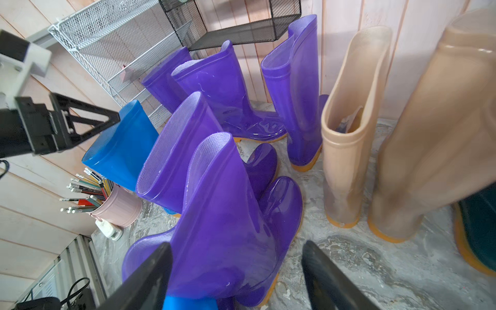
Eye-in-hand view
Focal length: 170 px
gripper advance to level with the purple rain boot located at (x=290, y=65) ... 21 centimeters.
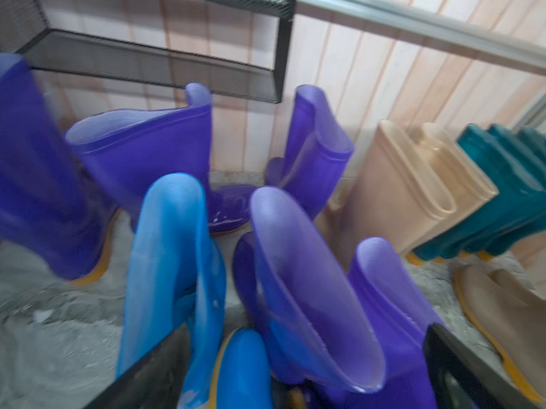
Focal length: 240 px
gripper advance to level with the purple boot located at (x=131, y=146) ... 19 centimeters.
